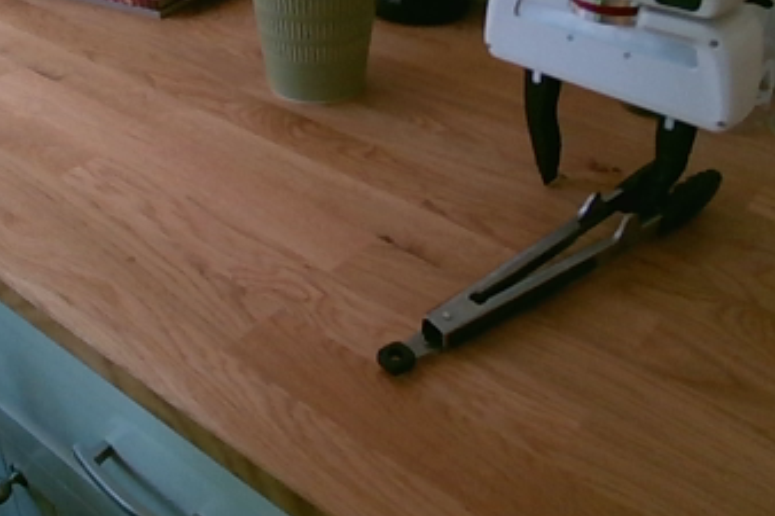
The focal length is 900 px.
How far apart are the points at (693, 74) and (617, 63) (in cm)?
5.4
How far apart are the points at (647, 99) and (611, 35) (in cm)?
4.9
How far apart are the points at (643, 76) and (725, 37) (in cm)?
6.9
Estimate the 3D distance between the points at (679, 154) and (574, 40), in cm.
10.7
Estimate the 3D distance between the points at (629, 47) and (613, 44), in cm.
1.2
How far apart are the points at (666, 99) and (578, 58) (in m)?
0.069
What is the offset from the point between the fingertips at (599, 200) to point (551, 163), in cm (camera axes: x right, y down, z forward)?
-3.4, -2.8, 1.3
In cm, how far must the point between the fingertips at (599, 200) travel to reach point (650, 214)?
5.1
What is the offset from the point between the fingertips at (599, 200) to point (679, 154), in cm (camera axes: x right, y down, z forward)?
3.8, -3.4, -6.4
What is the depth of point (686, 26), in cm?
54.7
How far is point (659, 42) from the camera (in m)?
0.578
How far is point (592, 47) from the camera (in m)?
0.615
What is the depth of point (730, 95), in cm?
55.0
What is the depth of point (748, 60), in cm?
54.8
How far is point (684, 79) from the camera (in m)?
0.572
